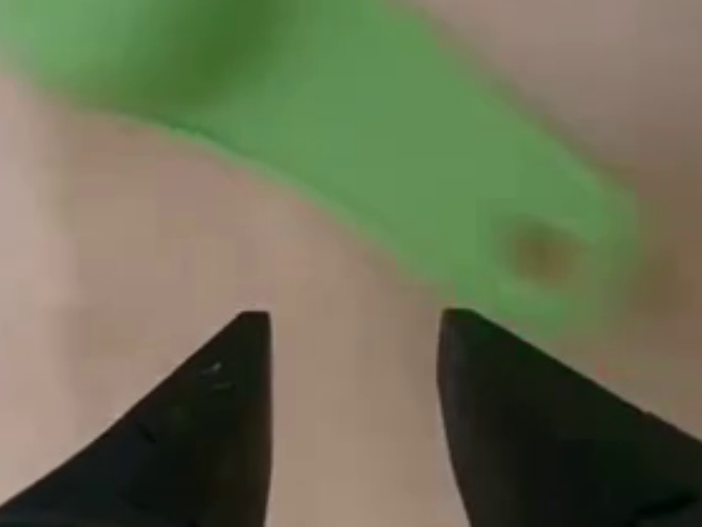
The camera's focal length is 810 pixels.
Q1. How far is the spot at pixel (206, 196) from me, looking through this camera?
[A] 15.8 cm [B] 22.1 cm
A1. [A] 15.8 cm

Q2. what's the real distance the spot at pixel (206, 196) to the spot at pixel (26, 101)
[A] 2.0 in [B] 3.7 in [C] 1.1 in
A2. [A] 2.0 in

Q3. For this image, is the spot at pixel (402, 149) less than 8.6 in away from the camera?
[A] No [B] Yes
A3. [B] Yes

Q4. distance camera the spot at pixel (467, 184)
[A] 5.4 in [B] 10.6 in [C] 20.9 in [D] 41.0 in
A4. [A] 5.4 in

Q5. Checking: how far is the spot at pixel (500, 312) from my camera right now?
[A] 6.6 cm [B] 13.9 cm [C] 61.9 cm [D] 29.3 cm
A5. [B] 13.9 cm

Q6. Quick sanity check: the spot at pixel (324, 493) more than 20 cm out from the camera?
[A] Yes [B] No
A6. [B] No

